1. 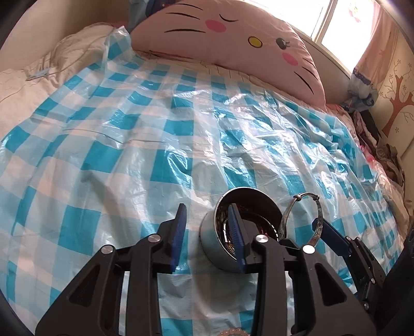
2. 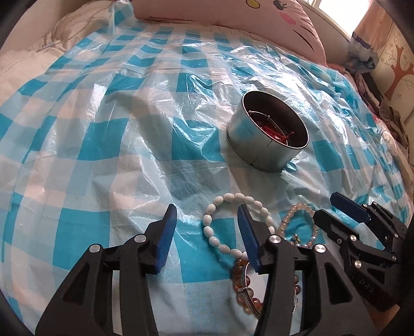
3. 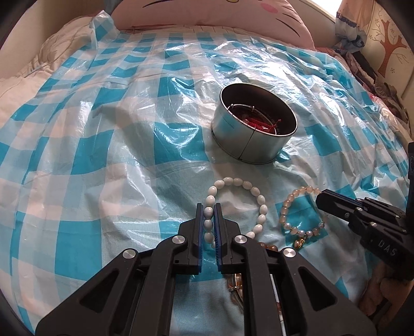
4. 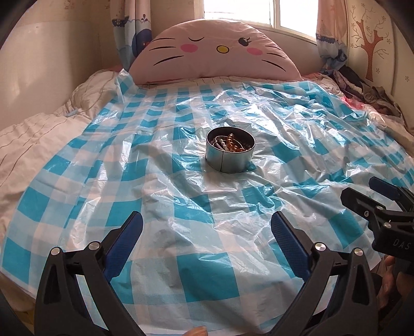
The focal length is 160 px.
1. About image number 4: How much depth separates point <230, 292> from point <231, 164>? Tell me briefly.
Point <231, 164> is farther by 17.2 cm.
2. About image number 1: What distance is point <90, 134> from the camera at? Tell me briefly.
Around 20.9 cm.
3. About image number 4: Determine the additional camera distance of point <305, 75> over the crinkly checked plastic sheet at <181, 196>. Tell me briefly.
Point <305, 75> sits 76.9 cm further back.
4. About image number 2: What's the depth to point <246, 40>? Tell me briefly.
Close to 50.4 cm.
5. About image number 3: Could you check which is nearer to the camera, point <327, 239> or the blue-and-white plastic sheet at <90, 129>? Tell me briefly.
Point <327, 239> is nearer.
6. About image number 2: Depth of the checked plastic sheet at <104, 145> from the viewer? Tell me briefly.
Approximately 14.5 cm.
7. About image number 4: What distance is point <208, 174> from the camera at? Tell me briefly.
I'd estimate 29.1 cm.
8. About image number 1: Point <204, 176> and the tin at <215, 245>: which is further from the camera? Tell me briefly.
Point <204, 176> is the more distant one.
